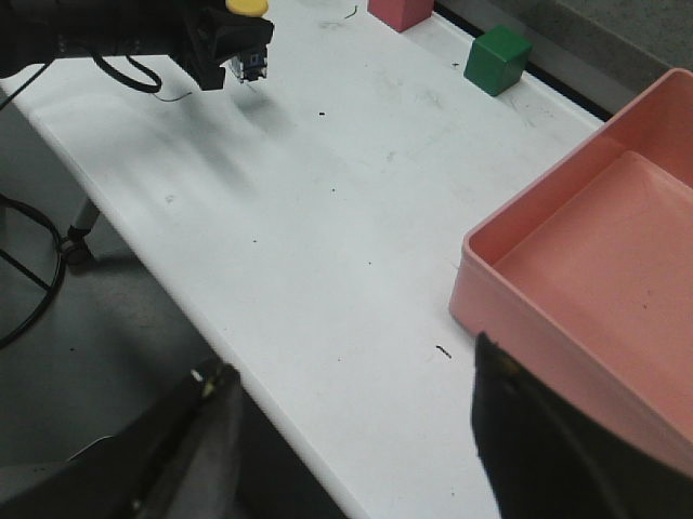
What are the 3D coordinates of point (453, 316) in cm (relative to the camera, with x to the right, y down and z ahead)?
(9.4, 6.0, 45.7)

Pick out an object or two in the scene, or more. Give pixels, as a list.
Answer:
- button [247, 8]

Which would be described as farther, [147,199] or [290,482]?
[290,482]

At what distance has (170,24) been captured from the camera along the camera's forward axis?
0.45 metres

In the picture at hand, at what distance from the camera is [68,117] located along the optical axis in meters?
0.55

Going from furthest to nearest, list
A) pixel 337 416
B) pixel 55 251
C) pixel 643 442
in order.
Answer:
pixel 55 251 → pixel 337 416 → pixel 643 442

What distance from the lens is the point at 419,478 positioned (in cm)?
38.5

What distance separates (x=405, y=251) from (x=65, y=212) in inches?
47.92

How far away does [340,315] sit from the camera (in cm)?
45.2

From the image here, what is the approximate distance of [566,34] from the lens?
0.57 meters

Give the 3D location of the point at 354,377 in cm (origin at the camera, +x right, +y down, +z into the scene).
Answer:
(0.9, 10.4, 42.3)

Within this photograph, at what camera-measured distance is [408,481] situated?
0.38m

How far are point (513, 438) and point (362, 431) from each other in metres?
0.33

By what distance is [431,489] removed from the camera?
15.04 inches

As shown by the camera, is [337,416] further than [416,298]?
No

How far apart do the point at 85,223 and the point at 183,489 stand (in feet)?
4.44

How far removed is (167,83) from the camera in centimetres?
59.1

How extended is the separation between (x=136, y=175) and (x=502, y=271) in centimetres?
35.7
